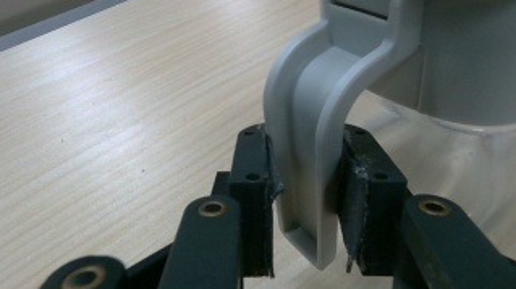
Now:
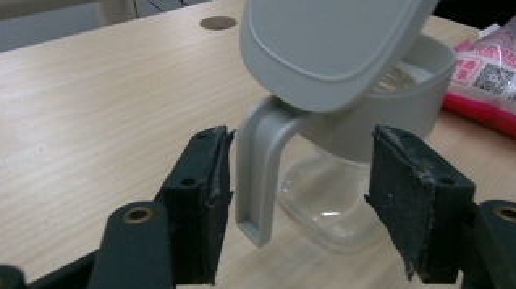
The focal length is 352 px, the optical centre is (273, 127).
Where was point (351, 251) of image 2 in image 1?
hidden
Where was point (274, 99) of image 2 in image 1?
moved
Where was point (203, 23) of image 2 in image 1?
out of view
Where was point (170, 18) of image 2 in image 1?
out of view
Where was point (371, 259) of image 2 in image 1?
hidden
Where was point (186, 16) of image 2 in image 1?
out of view
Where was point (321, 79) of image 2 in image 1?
moved
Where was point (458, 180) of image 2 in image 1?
on the gripper
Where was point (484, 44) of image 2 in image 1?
out of view
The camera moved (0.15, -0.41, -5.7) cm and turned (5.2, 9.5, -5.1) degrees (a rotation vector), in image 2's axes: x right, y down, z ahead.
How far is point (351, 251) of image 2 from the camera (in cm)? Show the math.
Match in image 1: hidden, so can't triangulate
Depth ≈ 19.9 cm
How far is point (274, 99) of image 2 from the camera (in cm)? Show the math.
Match in image 1: it moved, so can't triangulate
Depth ≈ 15.0 cm
